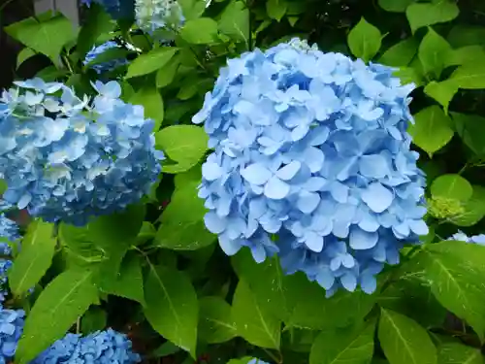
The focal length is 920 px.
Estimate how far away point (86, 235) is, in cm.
88.8
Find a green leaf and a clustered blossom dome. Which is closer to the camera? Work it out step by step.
Green leaf: at (172, 307), depth ~ 86.4 cm
Clustered blossom dome: at (312, 163), depth ~ 68.5 cm
Compare the depths: 68.5 < 86.4
Closer: clustered blossom dome
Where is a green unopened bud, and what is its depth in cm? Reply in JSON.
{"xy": [444, 207], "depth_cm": 83.8}
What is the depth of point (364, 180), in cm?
69.1
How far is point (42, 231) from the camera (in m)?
1.001
